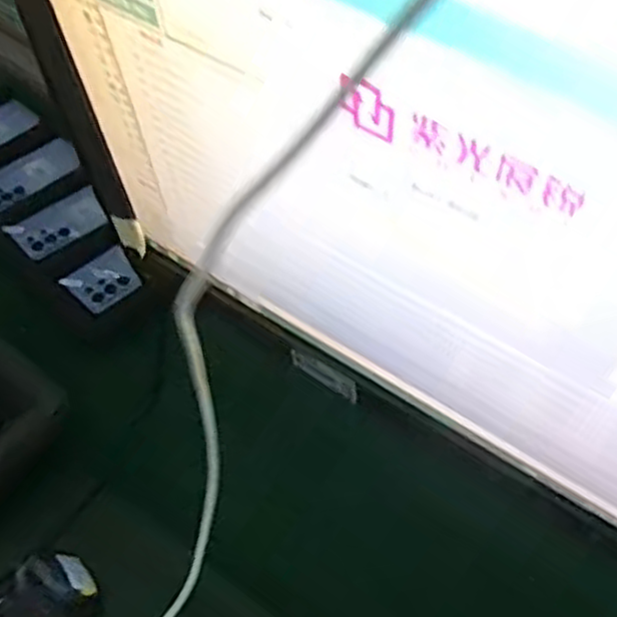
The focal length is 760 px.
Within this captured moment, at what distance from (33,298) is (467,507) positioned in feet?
2.213

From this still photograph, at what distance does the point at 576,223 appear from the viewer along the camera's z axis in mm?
210

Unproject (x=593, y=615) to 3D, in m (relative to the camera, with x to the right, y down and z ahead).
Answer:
(0.176, 0.192, 0.461)

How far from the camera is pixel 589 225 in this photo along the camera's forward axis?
0.210 m

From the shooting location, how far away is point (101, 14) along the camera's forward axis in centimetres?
27.5

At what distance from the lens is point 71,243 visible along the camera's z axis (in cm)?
100.1

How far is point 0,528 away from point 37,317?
30.1cm

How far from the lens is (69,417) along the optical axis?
30.70 inches

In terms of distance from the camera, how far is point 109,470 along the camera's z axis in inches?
30.92

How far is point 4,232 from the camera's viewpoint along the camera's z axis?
1018 mm

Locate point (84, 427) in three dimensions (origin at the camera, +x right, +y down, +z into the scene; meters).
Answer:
(-0.240, 0.129, 0.786)

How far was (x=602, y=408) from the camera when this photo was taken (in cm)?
26.7

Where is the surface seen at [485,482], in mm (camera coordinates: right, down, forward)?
(117, 119, 503)

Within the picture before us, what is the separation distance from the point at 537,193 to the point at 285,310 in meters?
0.190

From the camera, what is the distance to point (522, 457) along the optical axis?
33.5 centimetres
